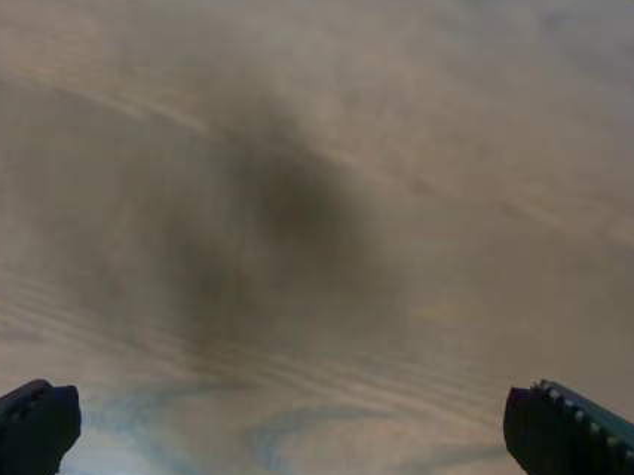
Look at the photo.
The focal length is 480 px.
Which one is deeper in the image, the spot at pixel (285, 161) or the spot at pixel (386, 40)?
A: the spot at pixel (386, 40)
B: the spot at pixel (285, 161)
A
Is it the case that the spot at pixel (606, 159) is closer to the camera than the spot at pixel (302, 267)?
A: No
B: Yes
A
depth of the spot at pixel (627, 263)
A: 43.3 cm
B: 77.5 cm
A
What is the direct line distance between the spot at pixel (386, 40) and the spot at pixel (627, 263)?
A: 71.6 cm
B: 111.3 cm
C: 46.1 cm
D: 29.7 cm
D
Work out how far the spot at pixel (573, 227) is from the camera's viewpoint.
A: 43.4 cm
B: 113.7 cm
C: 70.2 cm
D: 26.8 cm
A
